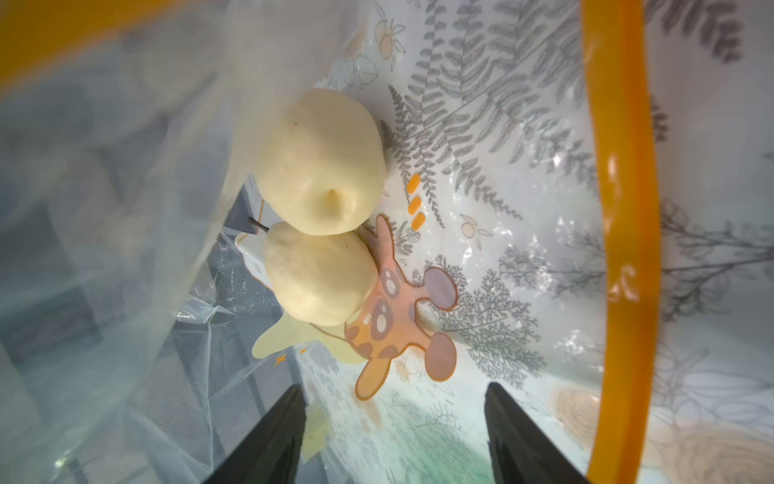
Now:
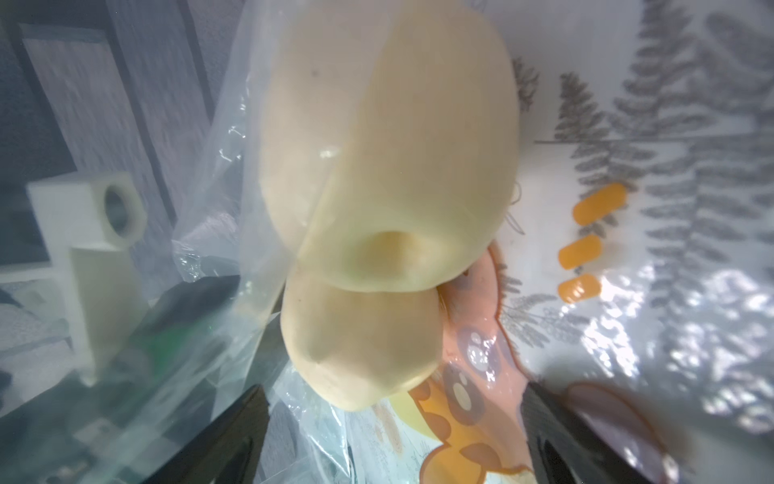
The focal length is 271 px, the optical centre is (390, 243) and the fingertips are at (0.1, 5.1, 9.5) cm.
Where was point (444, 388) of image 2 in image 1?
[370, 324]
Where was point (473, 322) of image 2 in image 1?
[385, 263]
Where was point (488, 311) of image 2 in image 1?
[390, 252]
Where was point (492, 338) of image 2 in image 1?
[394, 270]
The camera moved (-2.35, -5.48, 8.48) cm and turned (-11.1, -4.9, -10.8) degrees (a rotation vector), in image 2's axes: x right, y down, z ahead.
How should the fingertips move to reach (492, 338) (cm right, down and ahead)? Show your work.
Same point in image 1: (394, 270)
Lens distortion: small
Corrected for the turn = (394, 270) rotated by (11.1, 4.9, 10.8) degrees = (417, 220)
Disparity in y = 220 - 338 = -118 px
Pixels from centre = 220 - 243 = -23 px
Depth = (focal length × move down - pixels from centre × move ahead) / disparity = (271 × (-5.48) - (-23) × 8.48) / (-118) = (-1485.08 - (-195.04)) / (-118) = -1290.04 / (-118) = 10.9 cm
Right of the camera ≈ 4.1 cm
Down from the camera ≈ 3.6 cm
From the fingertips = (right, down, depth) - fingertips = (4.1, 3.6, 10.9) - (0.1, 5.1, 9.5) = (4.0, -1.5, 1.4) cm
Between the fingers? no
